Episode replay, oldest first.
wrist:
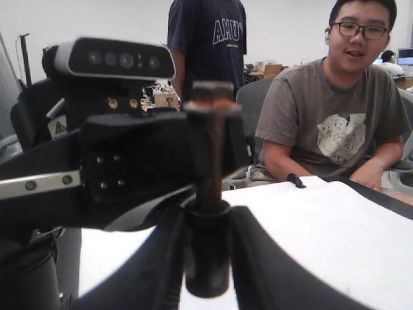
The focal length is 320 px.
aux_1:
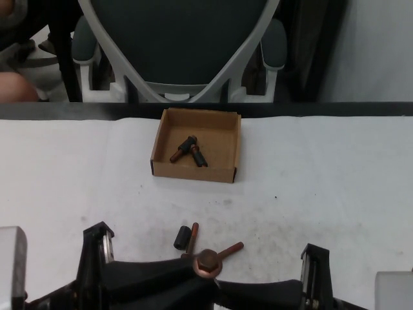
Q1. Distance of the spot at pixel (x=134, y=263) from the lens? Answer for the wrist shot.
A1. 7.7 cm

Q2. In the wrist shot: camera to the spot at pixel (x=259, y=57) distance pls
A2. 541.9 cm

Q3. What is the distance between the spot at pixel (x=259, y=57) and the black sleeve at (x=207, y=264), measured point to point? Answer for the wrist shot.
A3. 558.3 cm

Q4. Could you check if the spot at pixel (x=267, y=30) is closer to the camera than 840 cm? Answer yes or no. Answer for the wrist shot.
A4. yes

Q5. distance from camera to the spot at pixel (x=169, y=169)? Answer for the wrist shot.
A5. 12.7 cm

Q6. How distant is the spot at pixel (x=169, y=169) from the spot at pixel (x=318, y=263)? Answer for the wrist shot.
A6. 44.9 cm

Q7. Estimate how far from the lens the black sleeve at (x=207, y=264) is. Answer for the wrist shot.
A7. 10.8 cm

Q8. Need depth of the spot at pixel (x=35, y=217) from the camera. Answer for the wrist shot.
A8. 15.6 cm

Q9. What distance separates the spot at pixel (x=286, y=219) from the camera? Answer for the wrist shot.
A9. 64.0 cm

